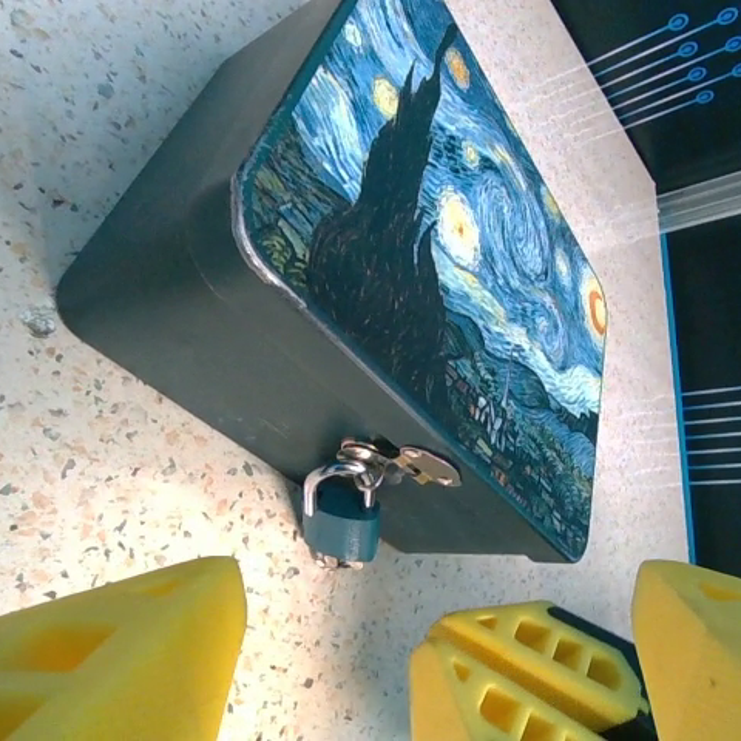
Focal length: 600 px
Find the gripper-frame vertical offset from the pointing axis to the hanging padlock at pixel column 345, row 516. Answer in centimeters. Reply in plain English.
Move 4.9cm down.

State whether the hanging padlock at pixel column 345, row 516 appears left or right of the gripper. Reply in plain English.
That's left.

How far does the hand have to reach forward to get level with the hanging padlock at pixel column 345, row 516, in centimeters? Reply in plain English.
7.4cm more.

